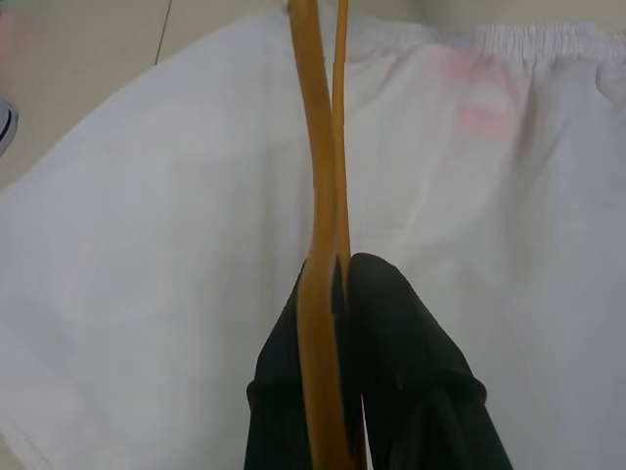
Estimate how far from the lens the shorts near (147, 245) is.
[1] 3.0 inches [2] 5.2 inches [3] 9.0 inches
3
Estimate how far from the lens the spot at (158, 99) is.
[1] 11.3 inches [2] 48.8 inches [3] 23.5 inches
1
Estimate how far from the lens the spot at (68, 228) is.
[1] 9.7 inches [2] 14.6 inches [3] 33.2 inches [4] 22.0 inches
1
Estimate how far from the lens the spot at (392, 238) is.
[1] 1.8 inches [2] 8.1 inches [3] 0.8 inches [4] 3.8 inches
2
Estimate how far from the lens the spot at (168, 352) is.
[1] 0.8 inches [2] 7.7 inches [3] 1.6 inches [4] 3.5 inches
2
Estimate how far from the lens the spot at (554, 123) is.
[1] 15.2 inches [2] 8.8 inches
2
